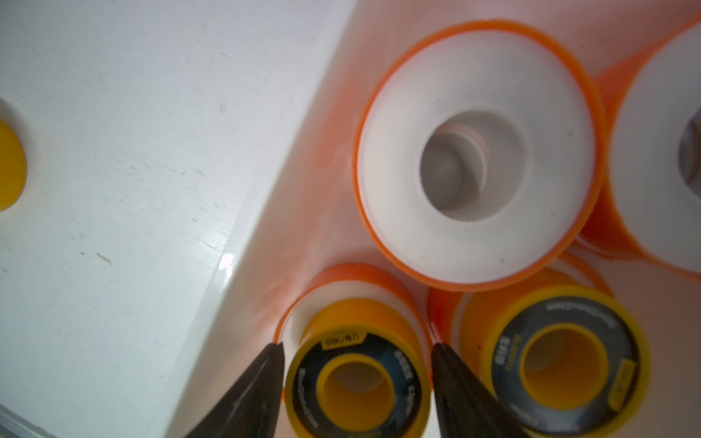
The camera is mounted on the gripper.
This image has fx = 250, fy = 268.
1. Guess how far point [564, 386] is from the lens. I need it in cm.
Looks like 8.8 centimetres.
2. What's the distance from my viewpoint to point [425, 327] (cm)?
Looks like 11.3 centimetres.
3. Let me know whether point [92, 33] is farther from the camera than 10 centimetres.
Yes.
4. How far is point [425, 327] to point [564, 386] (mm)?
I get 50 millimetres.
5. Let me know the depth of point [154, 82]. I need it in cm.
Looks like 13.1 centimetres.
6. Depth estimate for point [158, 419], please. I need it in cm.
Its depth is about 14.9 centimetres.
